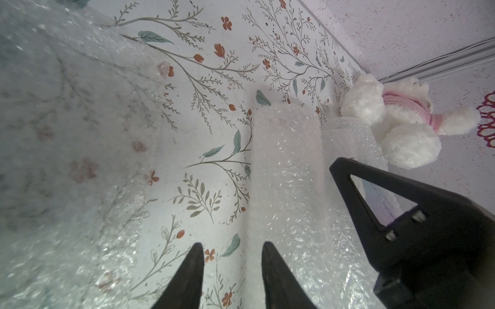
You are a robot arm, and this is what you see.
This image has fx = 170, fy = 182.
With respect to the gripper tips, the lateral displacement of the bubble wrap at pixel (x=299, y=217) is six centimetres to the right.
